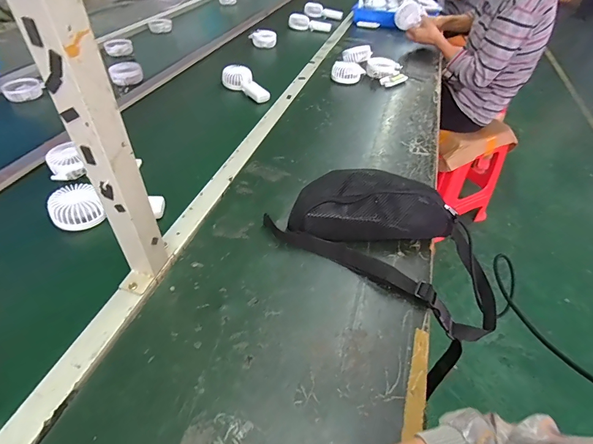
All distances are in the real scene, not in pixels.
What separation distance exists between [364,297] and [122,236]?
1.157 ft

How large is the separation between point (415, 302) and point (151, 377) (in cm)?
36.8

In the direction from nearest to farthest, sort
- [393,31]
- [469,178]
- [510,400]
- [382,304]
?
1. [382,304]
2. [510,400]
3. [393,31]
4. [469,178]

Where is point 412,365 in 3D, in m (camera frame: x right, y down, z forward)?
(0.148, 0.183, 0.440)

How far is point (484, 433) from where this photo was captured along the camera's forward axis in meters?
0.304

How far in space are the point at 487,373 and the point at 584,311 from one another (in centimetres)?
49.5

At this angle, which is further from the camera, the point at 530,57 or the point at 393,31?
the point at 393,31

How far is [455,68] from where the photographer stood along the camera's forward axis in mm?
1195

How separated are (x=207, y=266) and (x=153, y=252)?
0.284ft

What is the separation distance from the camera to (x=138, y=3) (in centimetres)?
166.8

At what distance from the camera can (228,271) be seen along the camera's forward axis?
54.3 centimetres

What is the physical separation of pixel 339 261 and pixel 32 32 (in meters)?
0.453

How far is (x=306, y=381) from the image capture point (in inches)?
16.68

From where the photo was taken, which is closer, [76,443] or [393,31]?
[76,443]

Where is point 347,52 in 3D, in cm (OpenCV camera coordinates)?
(16.2, -53.6, 109.2)

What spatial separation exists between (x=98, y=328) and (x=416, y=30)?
4.331ft

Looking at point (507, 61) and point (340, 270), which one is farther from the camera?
point (507, 61)

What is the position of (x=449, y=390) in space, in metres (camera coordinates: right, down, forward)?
(0.490, 0.541, 1.106)

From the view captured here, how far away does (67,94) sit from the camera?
1.082ft

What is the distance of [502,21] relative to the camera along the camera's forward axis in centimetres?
103.1

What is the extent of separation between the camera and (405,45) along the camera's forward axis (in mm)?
1350

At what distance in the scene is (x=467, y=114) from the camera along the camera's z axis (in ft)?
4.167

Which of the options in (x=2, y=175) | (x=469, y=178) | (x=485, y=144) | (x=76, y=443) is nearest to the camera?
(x=76, y=443)
